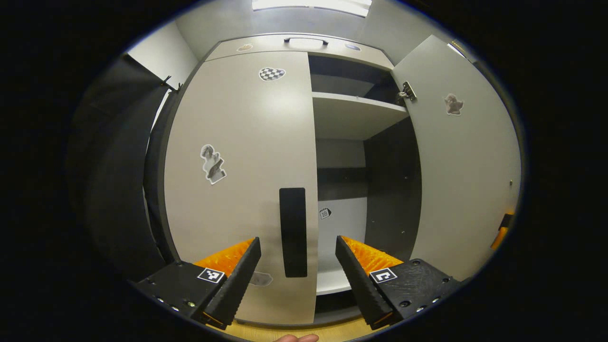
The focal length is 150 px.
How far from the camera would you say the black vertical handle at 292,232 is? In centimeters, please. 15.5 centimeters
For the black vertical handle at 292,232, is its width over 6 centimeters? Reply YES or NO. NO
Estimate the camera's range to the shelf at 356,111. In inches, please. 11.0 inches
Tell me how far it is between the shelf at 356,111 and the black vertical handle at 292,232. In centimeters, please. 28.0 centimeters
